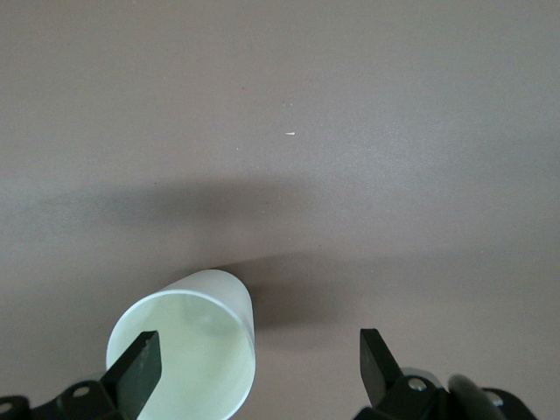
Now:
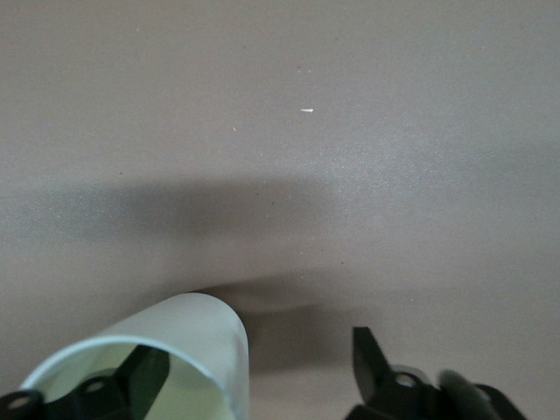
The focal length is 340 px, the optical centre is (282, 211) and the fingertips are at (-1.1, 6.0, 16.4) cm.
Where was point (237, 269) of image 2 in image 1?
[242, 251]
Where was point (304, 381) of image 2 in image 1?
[296, 335]
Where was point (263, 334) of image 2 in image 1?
[262, 299]
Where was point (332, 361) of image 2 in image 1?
[318, 320]
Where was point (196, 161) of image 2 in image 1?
[208, 172]
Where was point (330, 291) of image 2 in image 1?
[312, 267]
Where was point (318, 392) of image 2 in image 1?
[307, 343]
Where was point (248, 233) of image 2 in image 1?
[250, 225]
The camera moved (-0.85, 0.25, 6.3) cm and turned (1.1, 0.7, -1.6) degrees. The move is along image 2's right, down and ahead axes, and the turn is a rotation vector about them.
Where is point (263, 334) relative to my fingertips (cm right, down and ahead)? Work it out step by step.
In image 1: (262, 299)
Lens distortion: small
With the camera's turn undone = (262, 299) rotated by (-1.1, -0.7, 1.6) degrees = (255, 305)
Shift in y = 305 - 334 = -29 px
Pixels from centre = 305 - 211 = 94 px
Depth = (focal length × move down - pixels from centre × move ahead) / shift = (340 × 0.25 - 94 × 6.3) / (-29) = (85 - 592.2) / (-29) = -507.2 / (-29) = 17.5 cm
Right of the camera = (x - centre x) × depth / focal length = (263 - 282) × 17.5 / 340 = -1.0 cm
Down from the camera = (y - centre y) × depth / focal length = (334 - 211) × 17.5 / 340 = 6.3 cm
From the fingertips = (right, down, depth) - fingertips = (-1.0, 6.3, 17.5) - (-1.1, 6.0, 16.4) = (0.1, 0.3, 1.1) cm
Between the fingers? maybe
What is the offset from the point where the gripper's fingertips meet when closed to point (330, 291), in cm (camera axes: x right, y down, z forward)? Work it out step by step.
In image 1: (312, 267)
Lens distortion: small
With the camera's turn undone = (312, 267) rotated by (-1.1, -0.7, 1.6) degrees = (306, 274)
Shift in x = 306 - 330 = -24 px
Pixels from centre = 306 - 282 = 24 px
Depth = (focal length × move right - pixels from centre × move ahead) / shift = (340 × (-0.85) - 24 × 6.3) / (-24) = (-289 - 151.2) / (-24) = -440.2 / (-24) = 18.3 cm
Right of the camera = (x - centre x) × depth / focal length = (330 - 282) × 18.3 / 340 = 2.6 cm
Down from the camera = (y - centre y) × depth / focal length = (291 - 211) × 18.3 / 340 = 4.3 cm
From the fingertips = (right, down, depth) - fingertips = (2.6, 4.3, 18.3) - (-1.1, 6.0, 16.4) = (3.7, -1.7, 1.9) cm
Between the fingers? no
